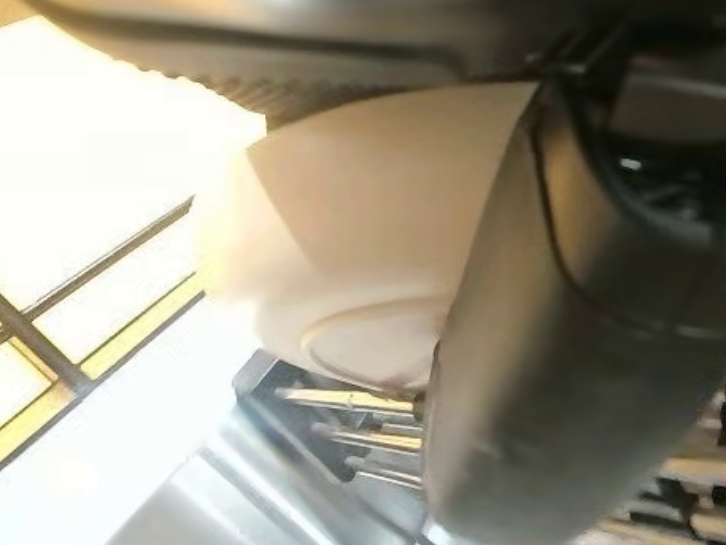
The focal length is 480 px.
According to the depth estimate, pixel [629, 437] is 2 inches from the camera.
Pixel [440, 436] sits 3 inches from the camera.
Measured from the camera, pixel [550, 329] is 2 inches away.
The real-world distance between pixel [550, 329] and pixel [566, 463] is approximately 1 inch.
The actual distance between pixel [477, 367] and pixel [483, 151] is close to 1 inch.
